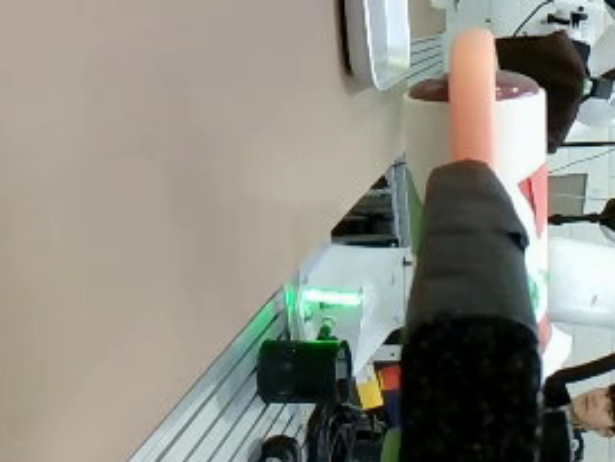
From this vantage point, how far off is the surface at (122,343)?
396 mm
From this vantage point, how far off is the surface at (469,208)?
138 mm
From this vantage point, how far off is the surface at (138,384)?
408 mm
